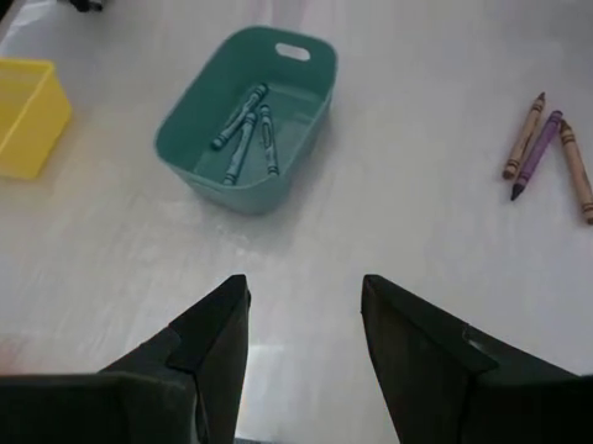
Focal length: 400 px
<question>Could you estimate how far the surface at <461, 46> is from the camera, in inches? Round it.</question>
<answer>16 inches.</answer>
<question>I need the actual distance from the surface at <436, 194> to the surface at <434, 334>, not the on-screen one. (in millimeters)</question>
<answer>269 millimeters.</answer>
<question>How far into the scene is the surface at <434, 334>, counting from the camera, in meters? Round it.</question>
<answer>0.07 meters.</answer>
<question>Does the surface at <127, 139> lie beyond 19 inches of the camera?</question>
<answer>No.</answer>
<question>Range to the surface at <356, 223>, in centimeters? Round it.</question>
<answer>32 centimeters.</answer>
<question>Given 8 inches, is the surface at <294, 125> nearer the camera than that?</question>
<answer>No.</answer>
